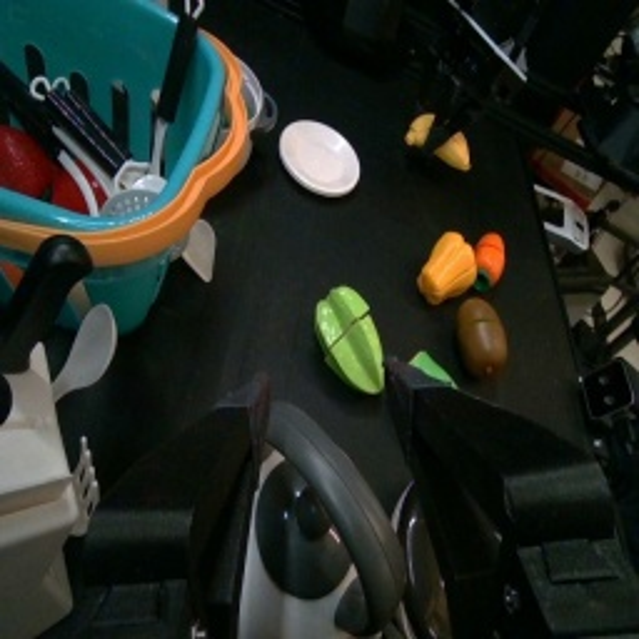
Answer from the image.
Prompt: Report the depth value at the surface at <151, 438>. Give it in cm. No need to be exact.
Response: 30 centimeters

